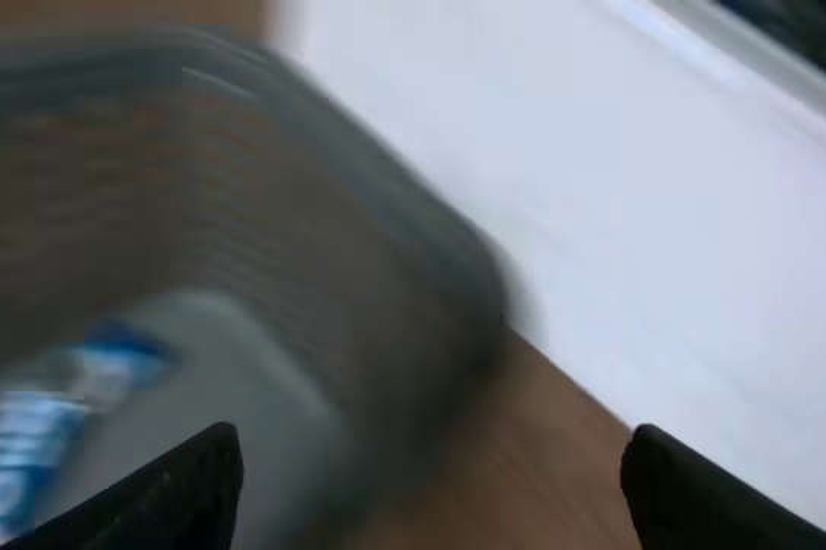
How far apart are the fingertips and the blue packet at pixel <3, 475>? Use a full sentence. The distance from the fingertips to the blue packet at pixel <3, 475> is 0.389 m.
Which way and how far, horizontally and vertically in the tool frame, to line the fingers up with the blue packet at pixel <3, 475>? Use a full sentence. To line the gripper up with the blue packet at pixel <3, 475> in its own frame, it should move 0.290 m to the left and 0.197 m down.
